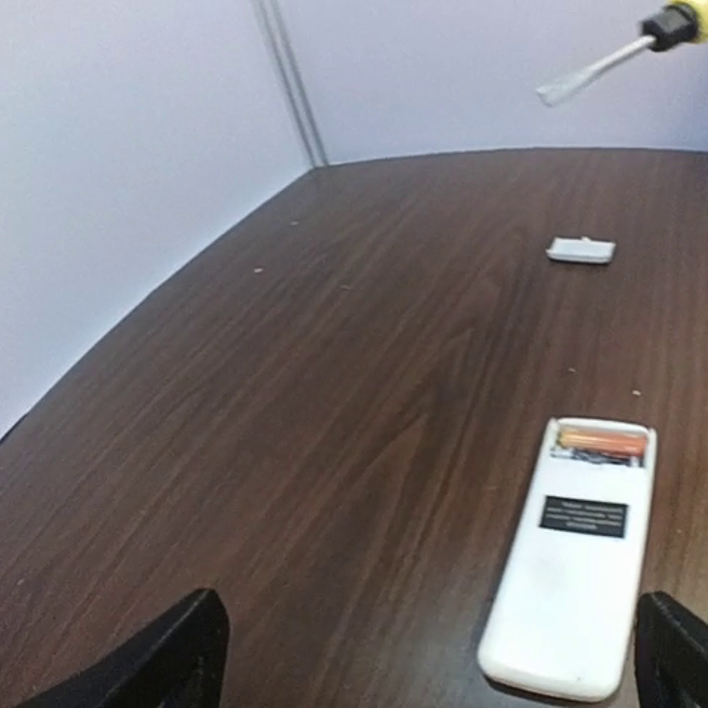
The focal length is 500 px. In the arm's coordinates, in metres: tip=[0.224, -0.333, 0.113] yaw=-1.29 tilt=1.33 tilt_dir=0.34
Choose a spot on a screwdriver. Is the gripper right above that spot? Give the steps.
Screwdriver: at (689, 18)
Going straight down, the gripper lands: below the picture
Offset right in the picture: about 0.106 m
Offset up in the picture: about 0.121 m
Picture right, in the arm's axes = (cos(yaw), sin(yaw)) = (cos(-1.29), sin(-1.29)) = (0.277, -0.961)
Picture up, in the arm's axes = (-sin(yaw), cos(yaw)) = (0.961, 0.277)
Move = offset right * picture right + offset up * picture up = 0.106 * (0.277, -0.961) + 0.121 * (0.961, 0.277) = (0.146, -0.068) m
Target = tip + move = (0.224, -0.333) + (0.146, -0.068) = (0.370, -0.401) m
Distance to move = sqrt(0.146^2 + (-0.068)^2) = 0.161 m
Lined up (within 0.02 m)? 0.161 >= 0.02, so no
